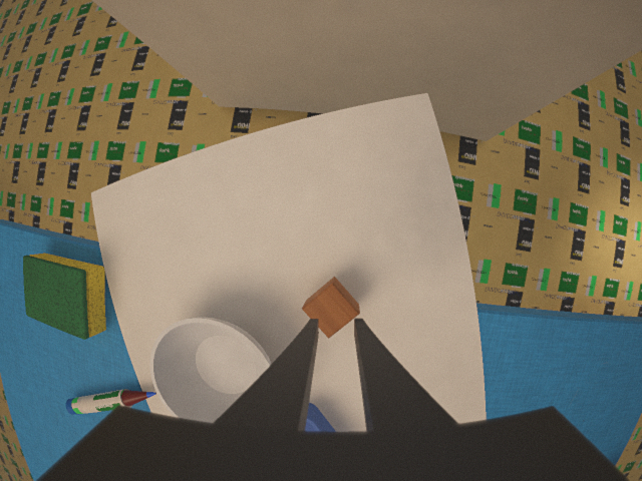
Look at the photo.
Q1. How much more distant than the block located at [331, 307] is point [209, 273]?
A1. 3.3 cm

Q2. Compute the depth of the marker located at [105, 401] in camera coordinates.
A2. 23.7 cm

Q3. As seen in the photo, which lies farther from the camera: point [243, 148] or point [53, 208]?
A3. Point [53, 208]

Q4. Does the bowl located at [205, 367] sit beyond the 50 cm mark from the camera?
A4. No

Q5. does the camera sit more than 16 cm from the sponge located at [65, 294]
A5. Yes

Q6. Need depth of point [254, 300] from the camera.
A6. 23.6 cm

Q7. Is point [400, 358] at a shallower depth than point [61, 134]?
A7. Yes

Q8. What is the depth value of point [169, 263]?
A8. 24.1 cm

